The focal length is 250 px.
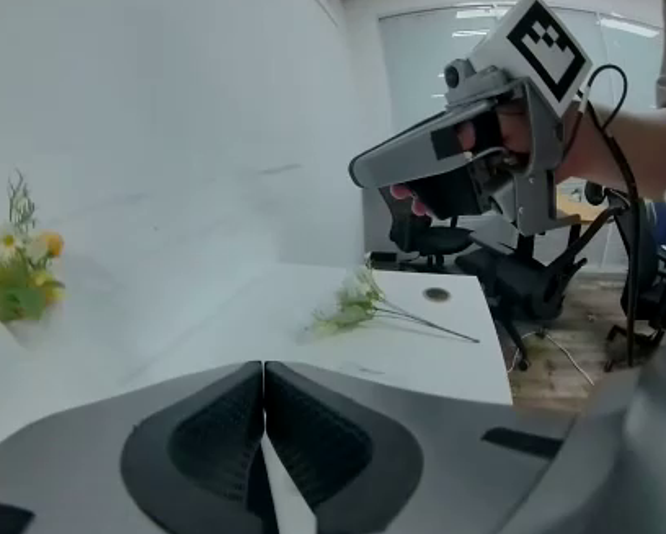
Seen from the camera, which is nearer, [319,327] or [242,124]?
[319,327]

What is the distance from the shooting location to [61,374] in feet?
0.712

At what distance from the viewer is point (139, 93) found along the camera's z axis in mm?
285

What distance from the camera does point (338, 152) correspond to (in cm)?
146.4

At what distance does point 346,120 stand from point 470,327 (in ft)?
5.477

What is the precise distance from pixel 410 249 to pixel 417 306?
4.706 feet

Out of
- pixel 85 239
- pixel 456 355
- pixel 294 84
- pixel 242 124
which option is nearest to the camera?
pixel 85 239

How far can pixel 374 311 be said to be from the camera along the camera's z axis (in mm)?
527

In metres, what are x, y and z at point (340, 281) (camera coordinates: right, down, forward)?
(0.021, 0.041, 0.699)

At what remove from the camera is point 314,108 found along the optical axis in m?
1.056

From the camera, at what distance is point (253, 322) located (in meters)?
0.527

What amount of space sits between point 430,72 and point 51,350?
2.883 metres

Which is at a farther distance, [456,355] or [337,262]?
[337,262]

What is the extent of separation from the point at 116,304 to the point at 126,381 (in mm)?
154

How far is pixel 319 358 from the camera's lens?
42.6cm

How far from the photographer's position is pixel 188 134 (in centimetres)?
41.3

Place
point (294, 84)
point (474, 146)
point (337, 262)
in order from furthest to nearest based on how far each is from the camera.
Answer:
point (337, 262), point (294, 84), point (474, 146)

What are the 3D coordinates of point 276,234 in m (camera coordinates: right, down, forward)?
(-0.190, -0.111, 0.821)

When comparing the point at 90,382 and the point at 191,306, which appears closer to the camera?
the point at 90,382

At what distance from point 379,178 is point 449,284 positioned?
1.784ft

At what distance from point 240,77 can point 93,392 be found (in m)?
0.833

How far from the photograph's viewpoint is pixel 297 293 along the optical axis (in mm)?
644

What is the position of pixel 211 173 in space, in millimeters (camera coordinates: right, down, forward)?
(-276, -218, 496)
